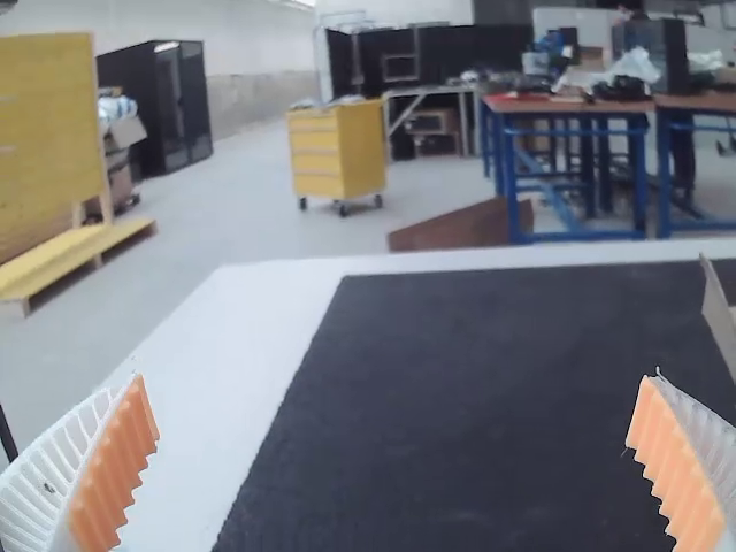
> When you look at this photo, can you tell me which of the two, the spot at (x=631, y=469) or the spot at (x=651, y=59), is positioned farther away from the camera that took it?
A: the spot at (x=651, y=59)
B: the spot at (x=631, y=469)
A
> Give me the range from the camera to the spot at (x=22, y=345).
A: 6.59 m
B: 3.01 m
B
> Can you tell how far the spot at (x=121, y=212) is from the camera?
A: 6.28 m
B: 12.66 m
A
